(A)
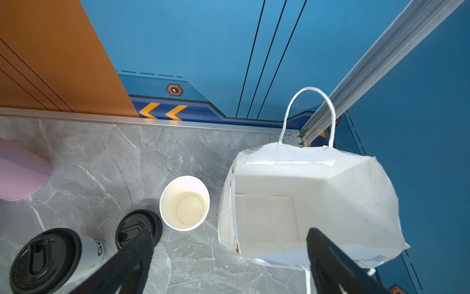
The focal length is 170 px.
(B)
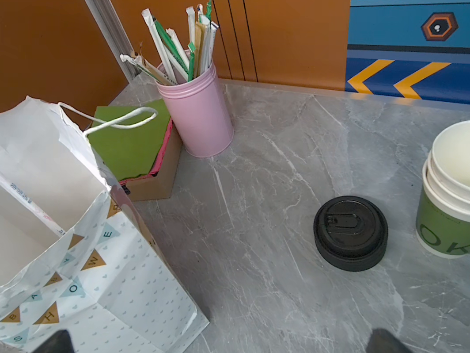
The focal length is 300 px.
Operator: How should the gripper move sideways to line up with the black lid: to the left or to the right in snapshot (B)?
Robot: Right.
